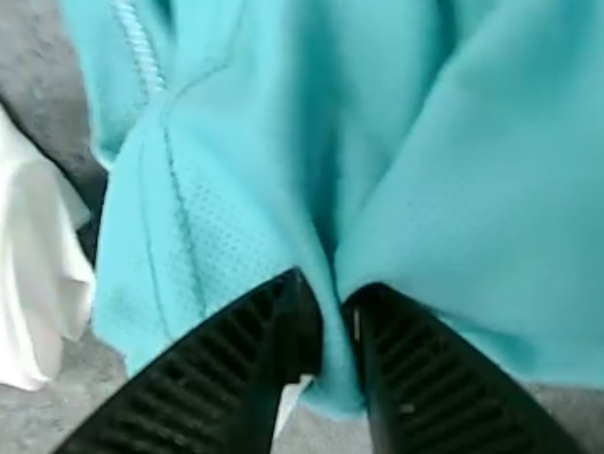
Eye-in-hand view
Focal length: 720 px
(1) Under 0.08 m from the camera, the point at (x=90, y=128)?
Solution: No.
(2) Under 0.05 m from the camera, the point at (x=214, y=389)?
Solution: No.
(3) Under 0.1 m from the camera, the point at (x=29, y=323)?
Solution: No.
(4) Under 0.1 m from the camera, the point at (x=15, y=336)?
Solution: No.
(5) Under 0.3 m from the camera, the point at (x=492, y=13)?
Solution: Yes.
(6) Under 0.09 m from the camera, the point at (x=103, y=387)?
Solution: No.
